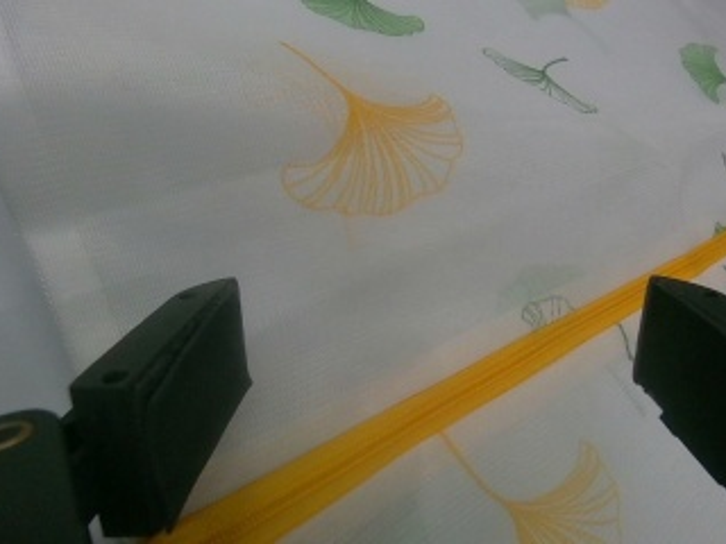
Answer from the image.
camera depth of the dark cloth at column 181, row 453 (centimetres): Not found
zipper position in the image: column 479, row 384
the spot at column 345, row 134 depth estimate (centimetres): 16.4
